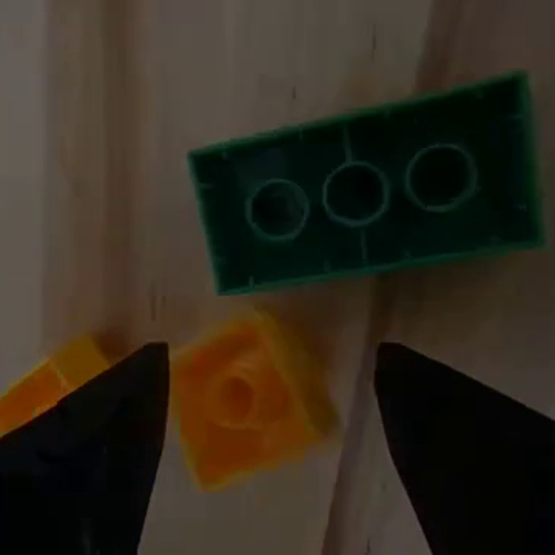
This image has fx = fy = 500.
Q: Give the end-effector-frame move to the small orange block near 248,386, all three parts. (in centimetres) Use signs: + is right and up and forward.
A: (-0.6, -0.9, 0.8)
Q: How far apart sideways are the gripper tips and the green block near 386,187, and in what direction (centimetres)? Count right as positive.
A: 2.0
